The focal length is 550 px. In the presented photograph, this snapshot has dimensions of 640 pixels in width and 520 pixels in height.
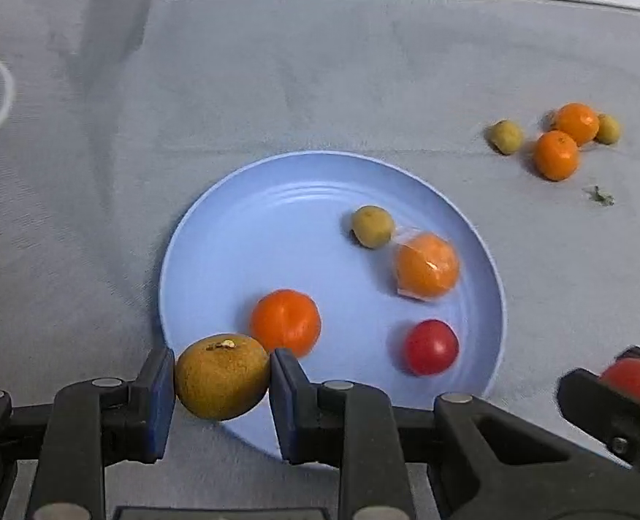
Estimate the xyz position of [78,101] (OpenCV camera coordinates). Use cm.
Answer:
(-14.1, -9.5, 29.0)

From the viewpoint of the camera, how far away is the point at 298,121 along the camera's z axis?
15.33 inches

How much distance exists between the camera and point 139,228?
310 mm

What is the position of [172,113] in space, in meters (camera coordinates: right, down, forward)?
(-0.106, -0.106, 0.373)

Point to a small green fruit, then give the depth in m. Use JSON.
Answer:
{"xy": [373, 227], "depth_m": 0.328}

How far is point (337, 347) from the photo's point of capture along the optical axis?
303mm

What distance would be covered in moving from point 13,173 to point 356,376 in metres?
0.207

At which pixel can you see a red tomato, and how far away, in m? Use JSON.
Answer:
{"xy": [429, 348], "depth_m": 0.291}

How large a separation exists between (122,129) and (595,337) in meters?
0.355

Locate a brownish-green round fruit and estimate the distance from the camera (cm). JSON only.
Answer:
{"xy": [222, 376], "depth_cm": 12.7}

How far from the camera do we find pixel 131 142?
346 millimetres

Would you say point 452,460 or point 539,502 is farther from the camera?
point 452,460

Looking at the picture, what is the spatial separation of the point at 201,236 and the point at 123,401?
215mm

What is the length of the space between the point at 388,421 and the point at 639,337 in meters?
0.332

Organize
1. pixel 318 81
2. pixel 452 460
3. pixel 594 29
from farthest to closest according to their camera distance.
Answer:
pixel 594 29 > pixel 318 81 > pixel 452 460

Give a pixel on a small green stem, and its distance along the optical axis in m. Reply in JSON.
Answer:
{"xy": [599, 196], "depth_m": 0.399}

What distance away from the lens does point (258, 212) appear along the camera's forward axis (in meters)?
0.332

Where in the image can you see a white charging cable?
(11,90)

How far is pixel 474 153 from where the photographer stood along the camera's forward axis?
0.403 m

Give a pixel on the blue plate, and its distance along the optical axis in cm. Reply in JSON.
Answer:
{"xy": [240, 215], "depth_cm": 32.6}

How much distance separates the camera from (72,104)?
0.922 ft

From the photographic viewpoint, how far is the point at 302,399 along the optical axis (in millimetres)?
108

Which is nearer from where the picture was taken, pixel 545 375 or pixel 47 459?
pixel 47 459
